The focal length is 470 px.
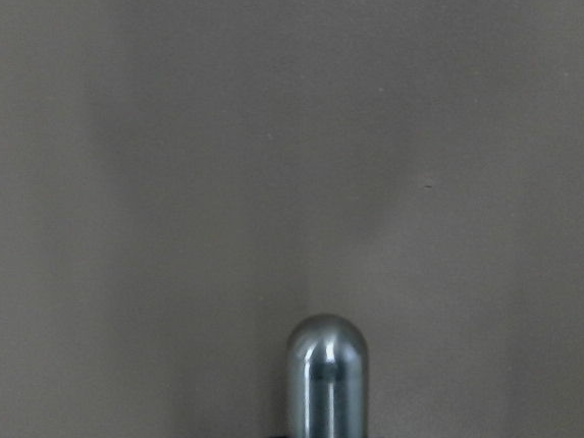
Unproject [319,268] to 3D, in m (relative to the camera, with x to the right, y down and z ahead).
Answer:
(0.013, 0.023, 0.223)

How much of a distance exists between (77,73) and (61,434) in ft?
0.621

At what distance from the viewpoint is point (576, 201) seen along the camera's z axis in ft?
0.681

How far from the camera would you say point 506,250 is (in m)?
0.215

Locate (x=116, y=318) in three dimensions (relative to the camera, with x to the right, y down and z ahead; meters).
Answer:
(-0.088, 0.050, 0.237)

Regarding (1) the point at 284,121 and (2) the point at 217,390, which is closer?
(1) the point at 284,121

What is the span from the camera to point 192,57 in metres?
0.206

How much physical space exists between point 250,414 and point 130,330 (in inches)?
2.91

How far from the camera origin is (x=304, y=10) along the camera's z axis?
0.199 m

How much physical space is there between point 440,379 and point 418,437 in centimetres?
3.4

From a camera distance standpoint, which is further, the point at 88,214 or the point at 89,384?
the point at 89,384

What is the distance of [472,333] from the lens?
22.4 cm

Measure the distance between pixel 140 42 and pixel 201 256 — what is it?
10.1 cm

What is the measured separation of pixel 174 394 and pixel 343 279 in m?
0.107

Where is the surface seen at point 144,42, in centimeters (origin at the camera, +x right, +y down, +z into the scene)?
(-6.5, -7.8, 20.6)

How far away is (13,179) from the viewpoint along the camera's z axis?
22.5 centimetres

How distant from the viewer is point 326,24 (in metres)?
0.199

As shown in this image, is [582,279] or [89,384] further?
[89,384]

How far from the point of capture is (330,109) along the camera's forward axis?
8.14 inches

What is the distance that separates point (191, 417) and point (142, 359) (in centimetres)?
4.0

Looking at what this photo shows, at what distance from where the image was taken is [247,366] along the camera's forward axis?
236mm
